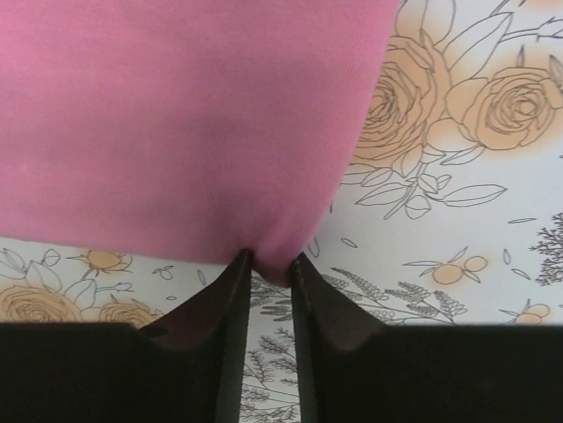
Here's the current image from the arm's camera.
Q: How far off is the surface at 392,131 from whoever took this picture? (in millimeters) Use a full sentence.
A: The surface at 392,131 sits 123 mm from the camera.
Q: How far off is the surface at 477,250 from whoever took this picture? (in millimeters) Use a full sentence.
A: The surface at 477,250 sits 148 mm from the camera.
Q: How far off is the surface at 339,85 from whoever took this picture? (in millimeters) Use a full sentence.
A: The surface at 339,85 sits 105 mm from the camera.
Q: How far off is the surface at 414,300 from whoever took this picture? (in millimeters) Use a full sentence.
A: The surface at 414,300 sits 163 mm from the camera.
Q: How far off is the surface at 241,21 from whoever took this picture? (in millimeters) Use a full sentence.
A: The surface at 241,21 sits 96 mm from the camera.
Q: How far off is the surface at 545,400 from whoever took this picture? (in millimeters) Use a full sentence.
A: The surface at 545,400 sits 31 mm from the camera.
